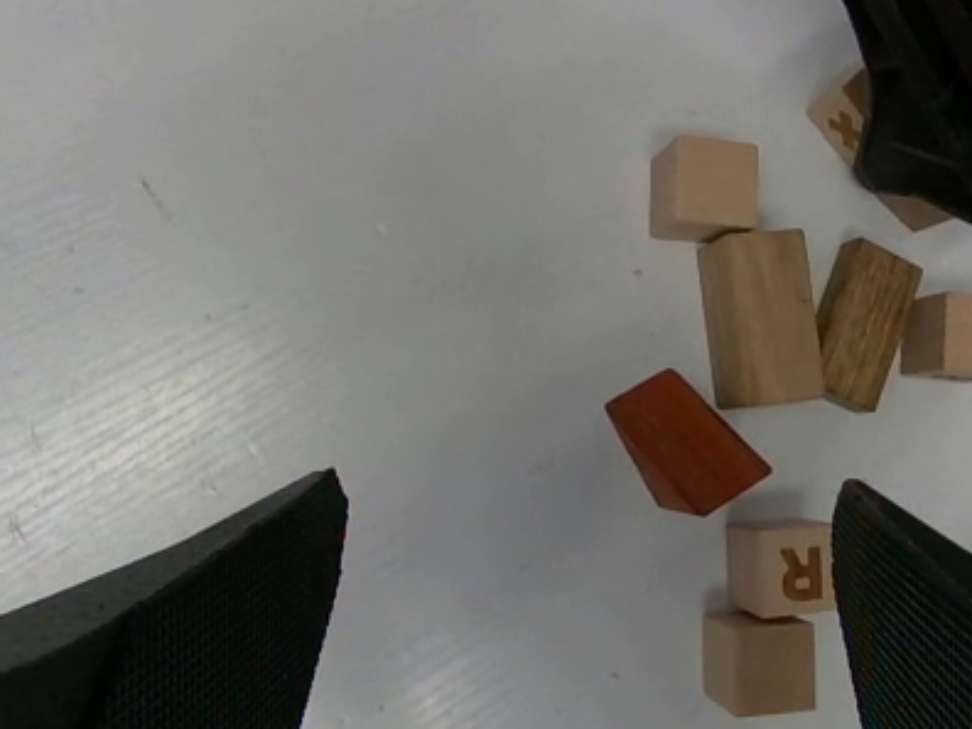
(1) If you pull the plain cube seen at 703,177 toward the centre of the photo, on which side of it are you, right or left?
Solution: left
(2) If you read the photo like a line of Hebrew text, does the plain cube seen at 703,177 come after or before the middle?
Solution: before
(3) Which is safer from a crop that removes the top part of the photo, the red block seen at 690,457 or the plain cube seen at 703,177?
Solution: the red block
